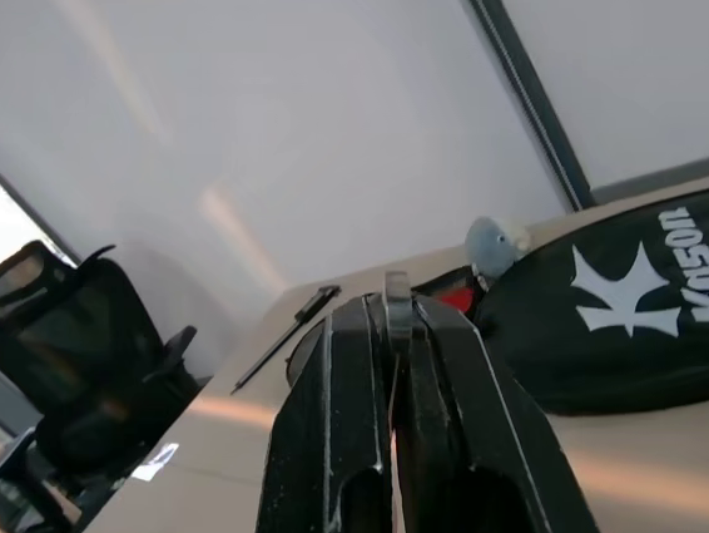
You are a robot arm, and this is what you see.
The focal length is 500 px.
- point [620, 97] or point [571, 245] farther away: point [620, 97]
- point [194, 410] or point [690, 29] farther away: point [194, 410]
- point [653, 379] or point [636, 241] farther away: point [636, 241]
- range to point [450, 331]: 7.9 cm
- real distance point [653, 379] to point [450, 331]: 32.0 cm
